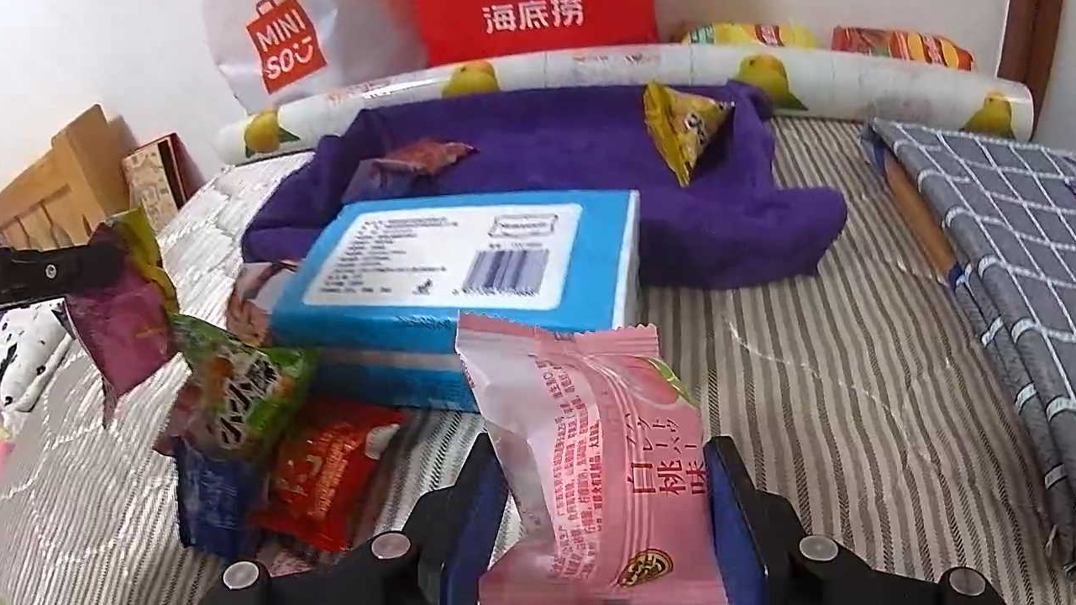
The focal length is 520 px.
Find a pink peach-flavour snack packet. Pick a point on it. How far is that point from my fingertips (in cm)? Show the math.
Where the fingertips would meet: pixel (610, 458), depth ≈ 12.9 cm
Pink peach-flavour snack packet: pixel (592, 428), depth ≈ 9.8 cm
Forward = object depth - fingertip depth = 9.8 - 12.9 = -3.1 cm
Right of the fingertips ≈ -0.4 cm
Down from the fingertips ≈ -1.5 cm
Straight-line distance = √(forward² + right² + down²) = √((-3.1)² + (-0.4)² + (-1.5)²) = 3.5 cm
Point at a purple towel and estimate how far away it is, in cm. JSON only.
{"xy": [732, 228], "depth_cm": 24.1}
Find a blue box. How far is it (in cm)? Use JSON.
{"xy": [382, 288], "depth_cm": 19.3}
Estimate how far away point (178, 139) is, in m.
0.62
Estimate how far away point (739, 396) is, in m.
0.21
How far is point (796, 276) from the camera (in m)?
0.27
